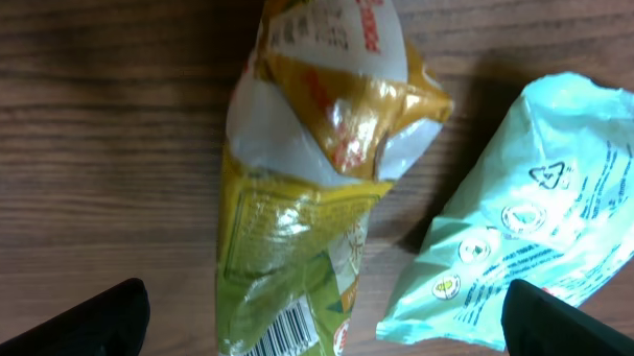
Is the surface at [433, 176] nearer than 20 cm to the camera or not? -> yep
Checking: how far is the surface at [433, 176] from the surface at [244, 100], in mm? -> 90 mm
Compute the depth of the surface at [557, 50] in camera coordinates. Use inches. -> 4.2 in
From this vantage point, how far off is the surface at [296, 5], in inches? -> 2.9 in
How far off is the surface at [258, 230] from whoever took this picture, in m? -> 0.078 m
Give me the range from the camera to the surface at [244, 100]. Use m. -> 0.072 m
